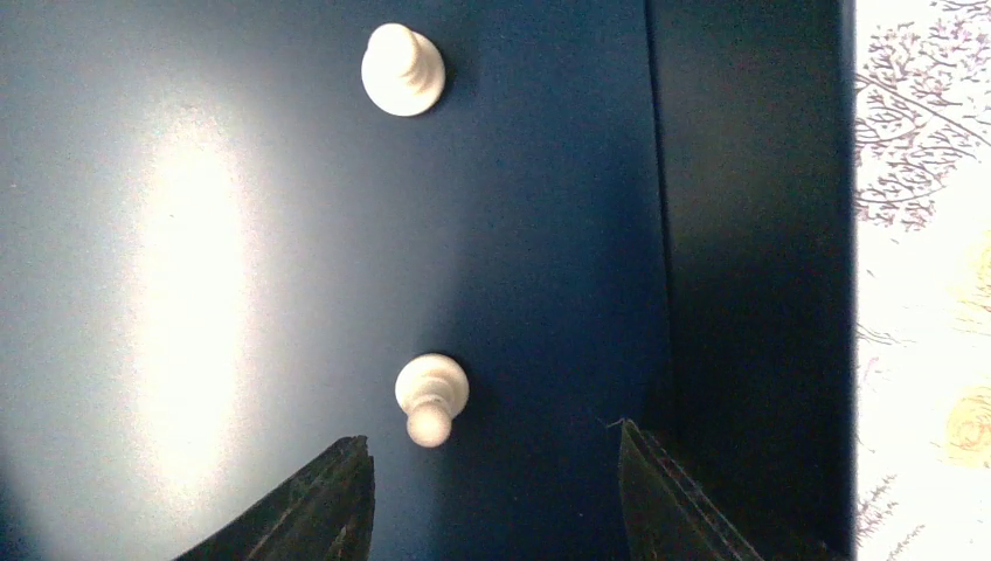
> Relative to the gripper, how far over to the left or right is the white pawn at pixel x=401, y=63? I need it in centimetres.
Approximately 1.8 centimetres left.
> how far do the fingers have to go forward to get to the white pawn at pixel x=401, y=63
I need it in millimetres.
Roughly 18 millimetres ahead of the tips.
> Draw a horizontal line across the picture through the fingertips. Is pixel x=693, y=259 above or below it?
In the picture, pixel x=693, y=259 is above the fingertips.
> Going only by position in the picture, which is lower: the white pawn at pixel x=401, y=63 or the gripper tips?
The gripper tips are lower in the picture.
